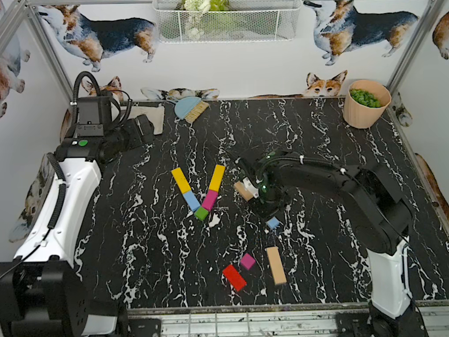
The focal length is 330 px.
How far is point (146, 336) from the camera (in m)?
0.754
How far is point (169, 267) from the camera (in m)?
0.860
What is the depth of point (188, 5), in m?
0.865
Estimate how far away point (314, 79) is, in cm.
122.8
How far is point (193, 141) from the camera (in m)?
1.122
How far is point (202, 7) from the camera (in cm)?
82.9
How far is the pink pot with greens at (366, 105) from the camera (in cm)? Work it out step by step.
Actual size ~ 17.3 cm
Endpoints: (360, 130), (372, 80)
Size in pixels = sqrt((372 - 360)**2 + (130 - 80)**2) = 51 px
Distance = focal length * actual size / size in pixels = 330 * 17.3 / 51 = 111.9 cm
